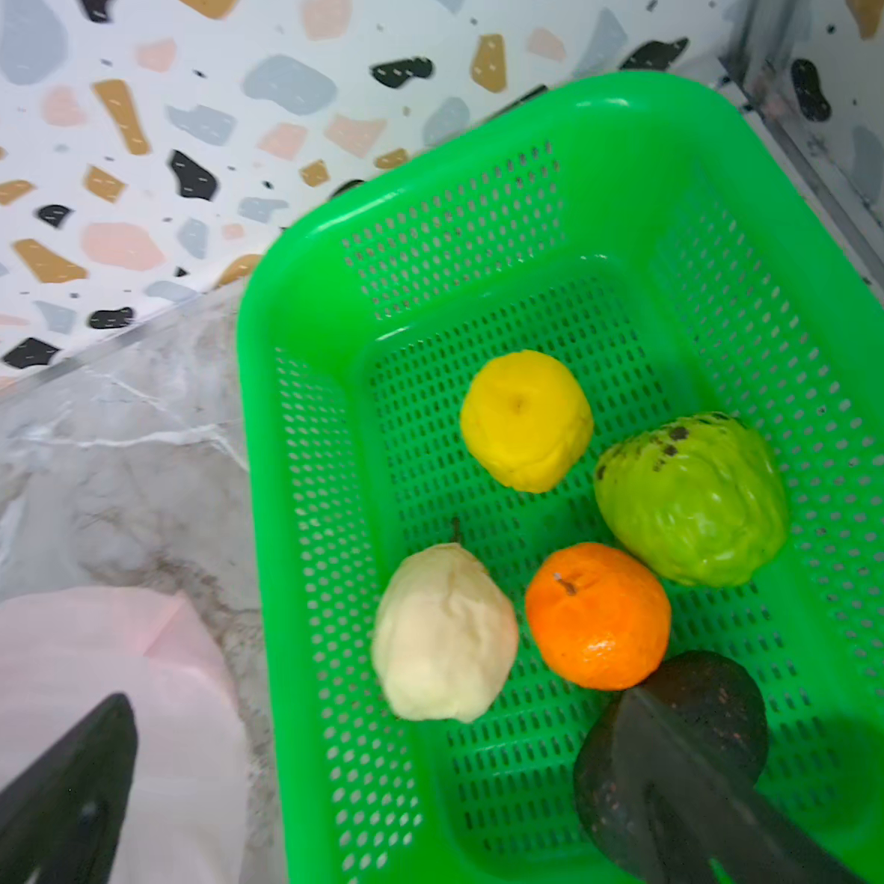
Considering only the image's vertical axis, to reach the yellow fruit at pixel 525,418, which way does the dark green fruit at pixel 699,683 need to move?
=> up
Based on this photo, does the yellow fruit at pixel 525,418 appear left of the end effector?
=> no
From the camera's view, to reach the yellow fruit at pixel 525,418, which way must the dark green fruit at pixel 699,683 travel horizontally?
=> left
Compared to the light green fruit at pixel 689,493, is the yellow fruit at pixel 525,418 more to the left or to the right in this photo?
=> left
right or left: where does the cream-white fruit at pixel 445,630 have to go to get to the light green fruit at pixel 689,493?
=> right
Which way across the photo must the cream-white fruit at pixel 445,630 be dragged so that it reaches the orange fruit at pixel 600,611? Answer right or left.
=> right
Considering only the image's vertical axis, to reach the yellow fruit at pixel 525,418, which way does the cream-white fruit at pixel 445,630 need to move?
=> up
